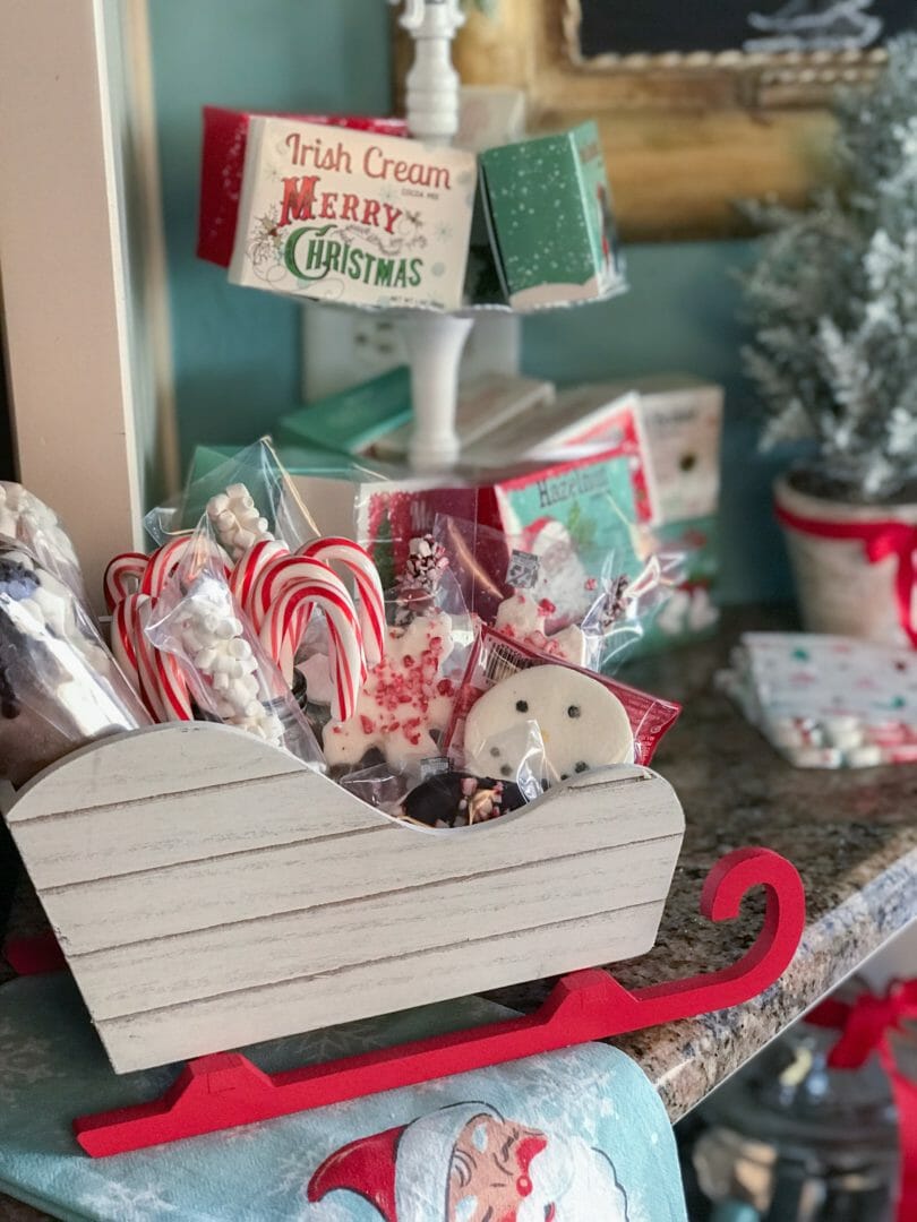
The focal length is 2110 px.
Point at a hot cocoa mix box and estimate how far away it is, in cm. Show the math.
Pixel: (353, 215)
Endpoints: (241, 198), (469, 234)
Apparent size = sqrt((469 - 241)**2 + (234 - 198)**2) = 231 px
Actual size ~ 10.4 cm
Depth = focal length * actual size / apparent size = 2110 * 10.4 / 231 = 95.0 cm
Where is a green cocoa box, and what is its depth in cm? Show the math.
Pixel: (551, 217)
Endpoints: (539, 137), (564, 301)
Apparent size = sqrt((564 - 539)**2 + (301 - 137)**2) = 166 px
Actual size ~ 7.7 cm
Depth = focal length * actual size / apparent size = 2110 * 7.7 / 166 = 97.9 cm
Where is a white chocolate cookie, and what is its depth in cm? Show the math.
Pixel: (558, 719)
Endpoints: (464, 724), (628, 721)
Apparent size = sqrt((628 - 464)**2 + (724 - 721)**2) = 164 px
Actual size ~ 6.3 cm
Depth = focal length * actual size / apparent size = 2110 * 6.3 / 164 = 81.1 cm
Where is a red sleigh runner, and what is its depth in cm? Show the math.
Pixel: (474, 1049)
Endpoints: (88, 1151), (803, 927)
Apparent size = sqrt((803 - 88)**2 + (1151 - 927)**2) = 749 px
Actual size ~ 28.6 cm
Depth = focal length * actual size / apparent size = 2110 * 28.6 / 749 = 80.6 cm
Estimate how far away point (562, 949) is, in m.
0.814
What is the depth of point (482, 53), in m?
1.109
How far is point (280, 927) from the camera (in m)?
0.768
